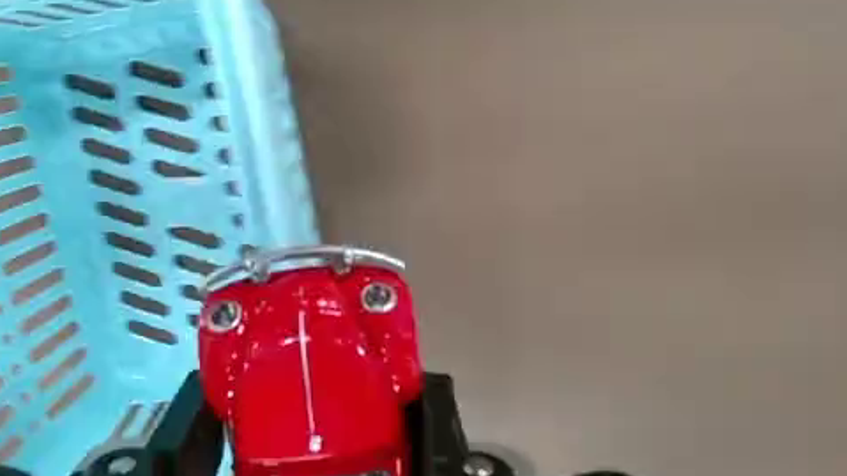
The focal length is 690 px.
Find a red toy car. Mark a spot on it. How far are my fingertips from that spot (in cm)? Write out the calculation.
Where the fingertips would meet: at (322, 405), depth ≈ 15.6 cm
Red toy car: at (310, 368), depth ≈ 12.7 cm
Ahead = object depth - fingertip depth = 12.7 - 15.6 = -2.9 cm
Right of the fingertips ≈ -0.1 cm
Down from the fingertips ≈ -1.6 cm
Total distance = sqrt(ahead^2 + right^2 + down^2) = sqrt((-2.9)^2 + (-0.1)^2 + (-1.6)^2) = 3.3 cm
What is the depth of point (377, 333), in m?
0.14
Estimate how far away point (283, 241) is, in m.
0.26
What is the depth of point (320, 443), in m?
0.12
